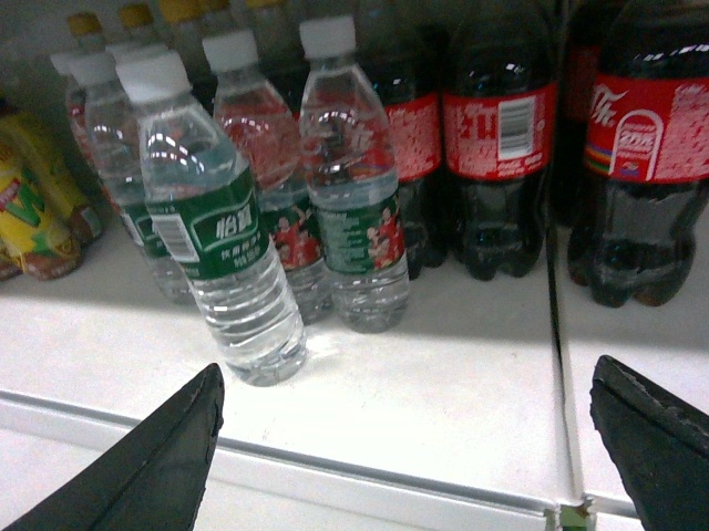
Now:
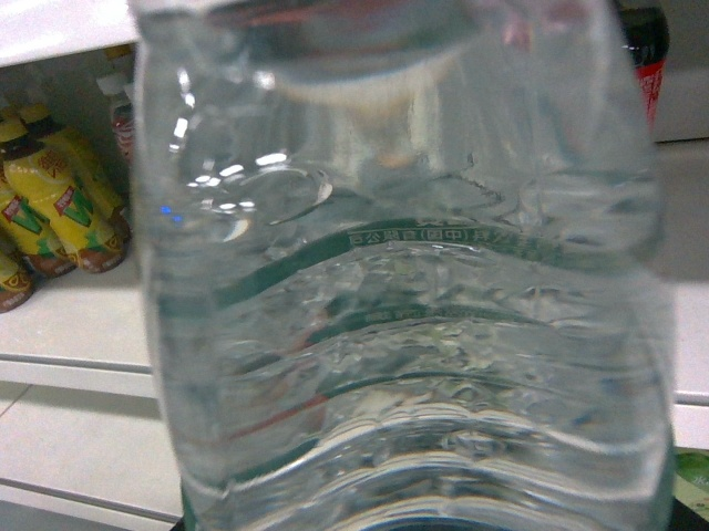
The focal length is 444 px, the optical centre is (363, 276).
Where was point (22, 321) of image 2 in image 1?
out of view
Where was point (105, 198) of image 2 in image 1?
[64, 195]
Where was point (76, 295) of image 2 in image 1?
[16, 306]
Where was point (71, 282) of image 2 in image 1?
[14, 289]
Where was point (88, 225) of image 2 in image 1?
[36, 225]
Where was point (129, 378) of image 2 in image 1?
[50, 419]
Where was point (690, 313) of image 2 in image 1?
out of view
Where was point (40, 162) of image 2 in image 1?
out of view
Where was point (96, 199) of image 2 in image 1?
[52, 196]
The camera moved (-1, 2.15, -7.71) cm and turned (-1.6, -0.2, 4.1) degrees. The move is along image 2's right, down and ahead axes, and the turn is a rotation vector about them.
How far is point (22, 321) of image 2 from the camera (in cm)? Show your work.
In image 1: out of view, so can't triangulate
Depth ≈ 53.9 cm
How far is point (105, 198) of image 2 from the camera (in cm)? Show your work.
In image 1: (64, 195)
Lens distortion: small
Corrected for the turn = (64, 195) rotated by (1.6, 0.2, -4.1) degrees = (59, 204)
Disparity in x = 59 - 105 = -46 px
Pixels from centre = 59 - 363 = -304 px
Depth = (focal length × move right - pixels from centre × move ahead) / disparity = (444 × (-1) - (-304) × (-7.71)) / (-46) = (-444 - 2343.84) / (-46) = -2787.84 / (-46) = 60.6 cm
